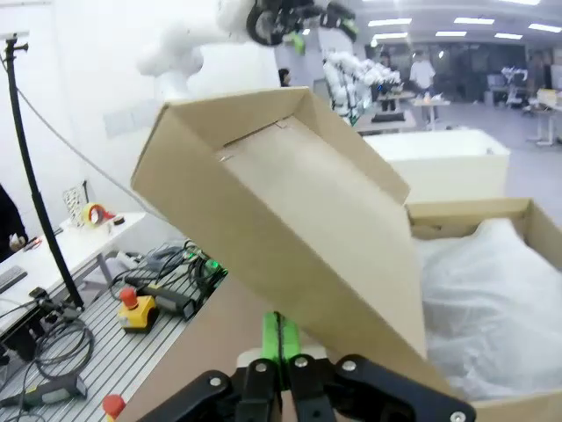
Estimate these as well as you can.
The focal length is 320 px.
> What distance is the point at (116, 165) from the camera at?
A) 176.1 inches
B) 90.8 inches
B) 90.8 inches
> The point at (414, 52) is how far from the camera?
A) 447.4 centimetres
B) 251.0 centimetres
A) 447.4 centimetres
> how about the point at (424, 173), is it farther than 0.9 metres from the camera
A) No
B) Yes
A) No
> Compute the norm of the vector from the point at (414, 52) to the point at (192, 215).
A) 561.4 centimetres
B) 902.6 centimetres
A) 561.4 centimetres
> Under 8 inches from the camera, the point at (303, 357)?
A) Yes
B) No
A) Yes
